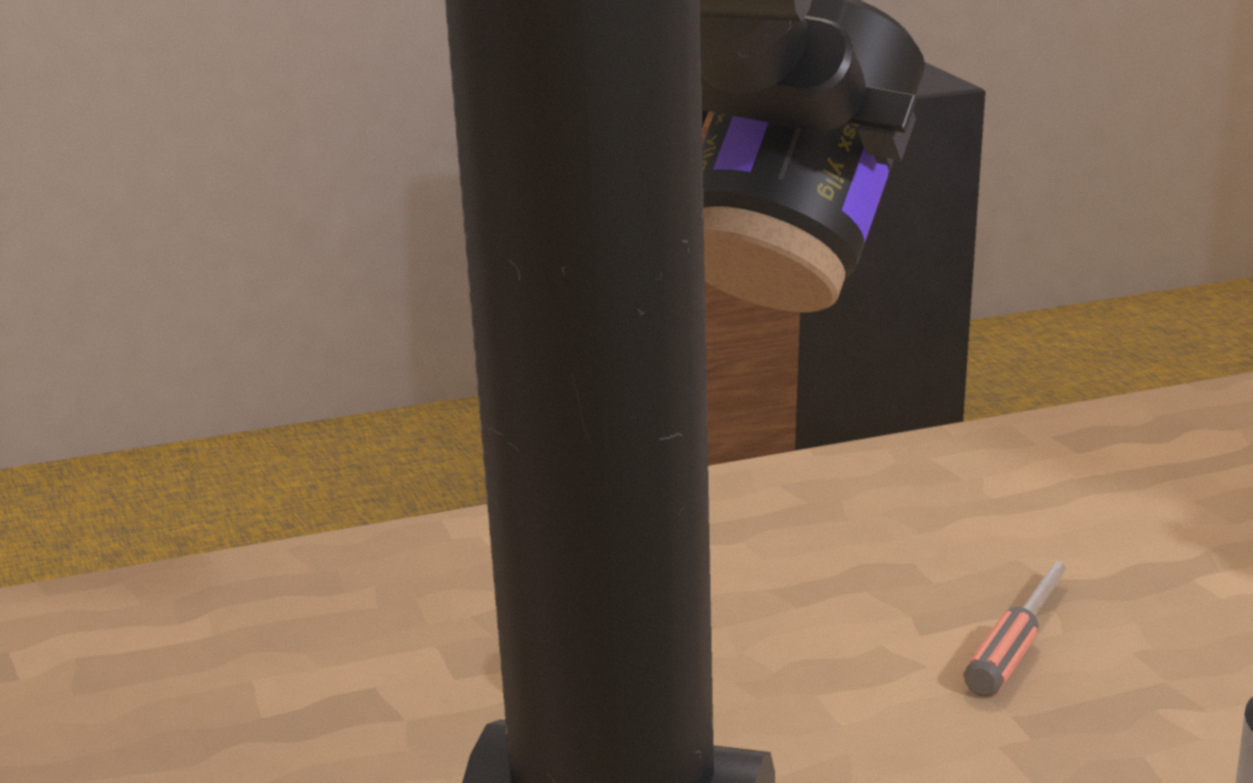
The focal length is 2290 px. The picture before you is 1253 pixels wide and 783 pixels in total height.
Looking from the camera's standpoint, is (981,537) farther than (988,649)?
Yes

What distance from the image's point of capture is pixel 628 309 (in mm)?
643

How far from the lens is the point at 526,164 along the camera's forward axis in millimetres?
618

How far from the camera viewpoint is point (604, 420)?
25.99 inches

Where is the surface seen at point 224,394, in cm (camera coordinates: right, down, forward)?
(-67.5, 0.6, 384.1)

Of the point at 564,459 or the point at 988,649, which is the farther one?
the point at 988,649

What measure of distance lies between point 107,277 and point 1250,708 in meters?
2.88

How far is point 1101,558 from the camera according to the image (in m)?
1.44

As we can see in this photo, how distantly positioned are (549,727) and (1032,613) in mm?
649

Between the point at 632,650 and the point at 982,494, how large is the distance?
0.85 meters

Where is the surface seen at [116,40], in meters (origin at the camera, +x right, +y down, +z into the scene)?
(-0.794, -0.546, 3.556)

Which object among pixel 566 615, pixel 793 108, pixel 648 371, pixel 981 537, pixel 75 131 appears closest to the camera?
pixel 648 371

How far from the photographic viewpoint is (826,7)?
106.3 centimetres

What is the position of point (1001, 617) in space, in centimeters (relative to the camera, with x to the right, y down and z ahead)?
(21.7, 13.0, 132.0)

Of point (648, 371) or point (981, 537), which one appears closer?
point (648, 371)

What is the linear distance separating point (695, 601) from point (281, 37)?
3.06 m

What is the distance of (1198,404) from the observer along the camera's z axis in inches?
65.70

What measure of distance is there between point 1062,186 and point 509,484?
3805 millimetres

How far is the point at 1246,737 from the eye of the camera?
104.9 centimetres

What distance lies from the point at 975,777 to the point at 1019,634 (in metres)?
0.13

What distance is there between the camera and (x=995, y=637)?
129.5 cm

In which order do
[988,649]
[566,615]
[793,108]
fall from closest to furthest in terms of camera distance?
[566,615] < [793,108] < [988,649]

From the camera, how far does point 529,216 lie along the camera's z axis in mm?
627
